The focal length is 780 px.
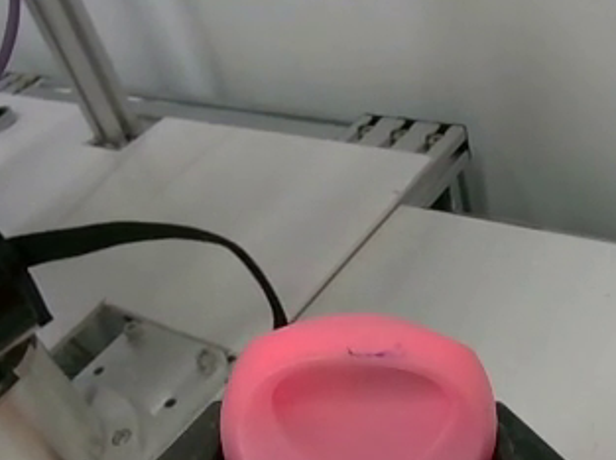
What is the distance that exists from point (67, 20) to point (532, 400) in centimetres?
47.0

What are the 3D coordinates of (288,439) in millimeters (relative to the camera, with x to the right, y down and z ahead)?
(-3, 30, 110)

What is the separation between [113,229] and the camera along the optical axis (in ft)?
1.079

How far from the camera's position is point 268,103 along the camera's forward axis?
0.688 meters

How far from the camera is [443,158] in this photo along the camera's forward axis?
536 mm

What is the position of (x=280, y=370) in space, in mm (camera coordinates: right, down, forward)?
(-4, 22, 118)

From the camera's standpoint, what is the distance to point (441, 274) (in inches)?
17.09

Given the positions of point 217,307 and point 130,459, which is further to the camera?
point 217,307

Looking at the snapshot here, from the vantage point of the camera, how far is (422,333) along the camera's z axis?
123 millimetres

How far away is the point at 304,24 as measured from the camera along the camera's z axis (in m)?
0.613

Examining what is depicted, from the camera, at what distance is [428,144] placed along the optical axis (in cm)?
55.2

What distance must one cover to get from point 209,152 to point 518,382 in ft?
1.123

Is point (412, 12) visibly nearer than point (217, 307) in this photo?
No

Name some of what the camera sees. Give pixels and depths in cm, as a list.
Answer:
- pink-capped tube (359, 423): 11.1 cm

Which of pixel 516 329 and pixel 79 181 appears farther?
pixel 79 181

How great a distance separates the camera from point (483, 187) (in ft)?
1.922

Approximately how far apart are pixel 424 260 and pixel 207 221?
0.165m

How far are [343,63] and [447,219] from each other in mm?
190
